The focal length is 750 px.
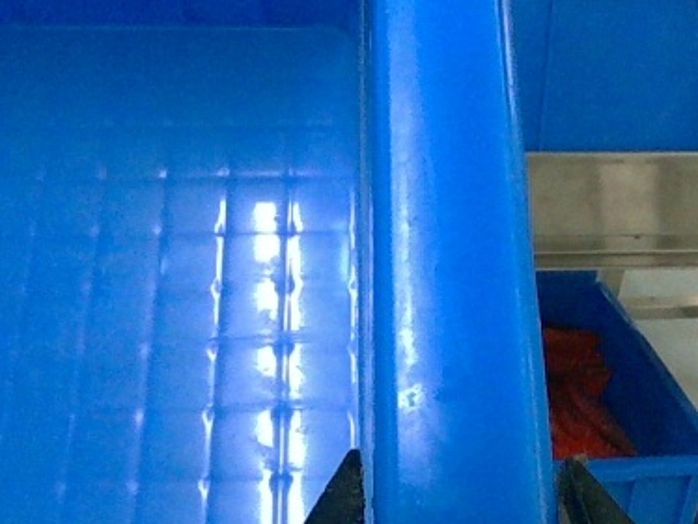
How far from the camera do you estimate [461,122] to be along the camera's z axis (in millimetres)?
89

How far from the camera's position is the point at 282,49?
0.287 metres

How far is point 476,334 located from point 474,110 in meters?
0.028

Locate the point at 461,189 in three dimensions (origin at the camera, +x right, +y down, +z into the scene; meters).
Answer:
(0.013, -0.008, 0.086)

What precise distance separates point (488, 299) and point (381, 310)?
12mm

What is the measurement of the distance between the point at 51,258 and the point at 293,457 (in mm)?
108

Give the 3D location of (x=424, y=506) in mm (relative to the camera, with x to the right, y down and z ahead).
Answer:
(7, 24, 72)

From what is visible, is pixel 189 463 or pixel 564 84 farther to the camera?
pixel 564 84

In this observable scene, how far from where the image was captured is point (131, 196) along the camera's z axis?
264mm

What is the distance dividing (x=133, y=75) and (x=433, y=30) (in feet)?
0.697

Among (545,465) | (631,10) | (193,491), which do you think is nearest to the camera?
(545,465)

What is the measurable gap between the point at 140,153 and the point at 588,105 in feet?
1.291

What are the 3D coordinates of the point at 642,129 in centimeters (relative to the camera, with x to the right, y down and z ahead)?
(22.7, -10.2, 57.2)

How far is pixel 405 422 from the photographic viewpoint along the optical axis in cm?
7.6

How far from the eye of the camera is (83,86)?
28.1 centimetres

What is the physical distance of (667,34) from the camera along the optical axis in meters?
0.530

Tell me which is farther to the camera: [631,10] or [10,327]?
[631,10]

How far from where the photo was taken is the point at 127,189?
265 millimetres

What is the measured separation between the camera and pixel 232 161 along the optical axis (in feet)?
0.875

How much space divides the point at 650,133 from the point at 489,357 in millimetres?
552

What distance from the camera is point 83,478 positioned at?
0.738 ft

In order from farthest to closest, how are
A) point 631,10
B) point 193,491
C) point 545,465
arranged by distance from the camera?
point 631,10, point 193,491, point 545,465

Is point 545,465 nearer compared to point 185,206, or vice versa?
point 545,465
